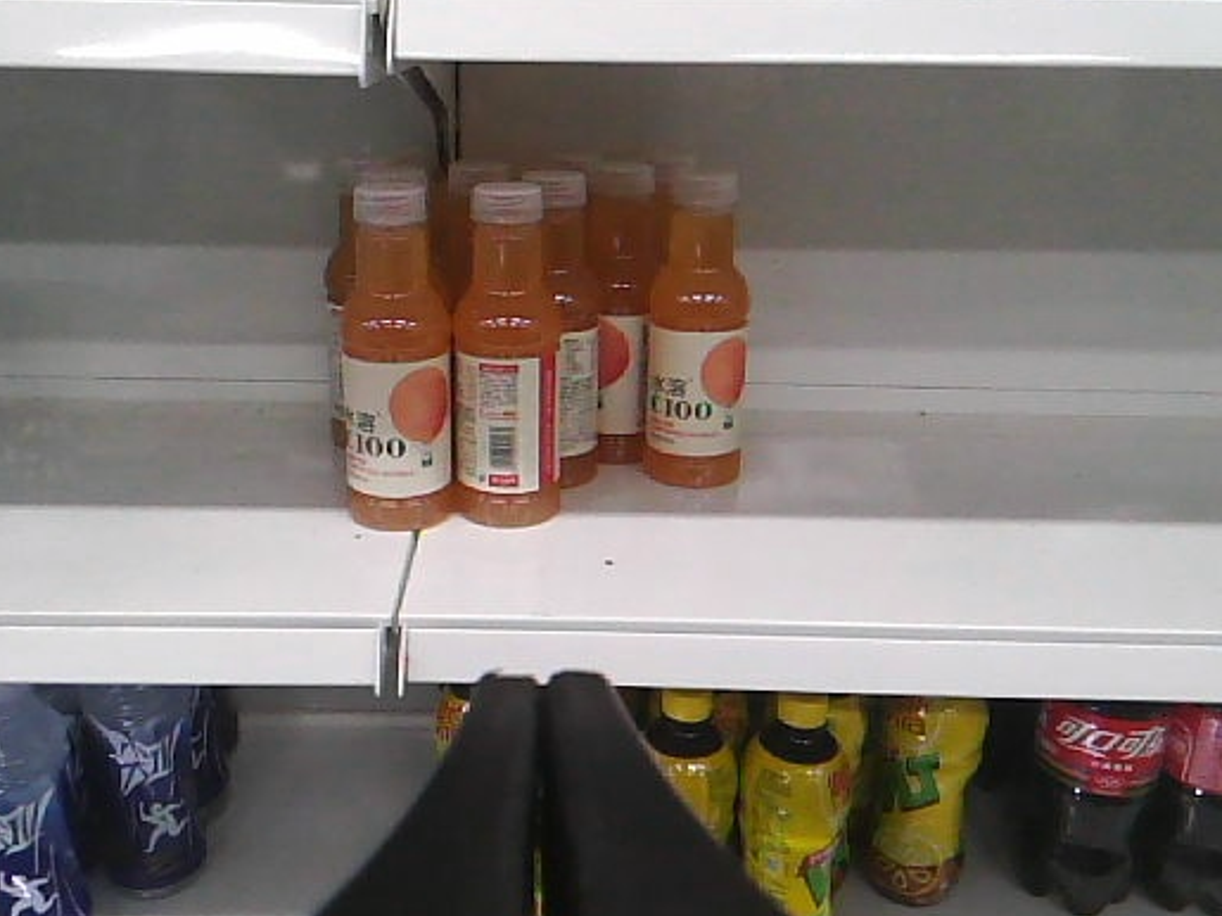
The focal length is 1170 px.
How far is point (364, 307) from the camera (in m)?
0.658
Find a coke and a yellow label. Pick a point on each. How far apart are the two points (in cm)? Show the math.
Coke: at (1092, 777), depth ≈ 77.5 cm
Yellow label: at (791, 817), depth ≈ 70.4 cm
Difference in the image plane ≈ 21.2 cm
Depth difference = 77.5 − 70.4 = 7.1 cm
Distance = √(difference in the image plane² + depth difference²) = √(21.2² + 7.1²) = 22.4 cm
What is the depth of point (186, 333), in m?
0.896
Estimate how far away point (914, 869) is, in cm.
80.7
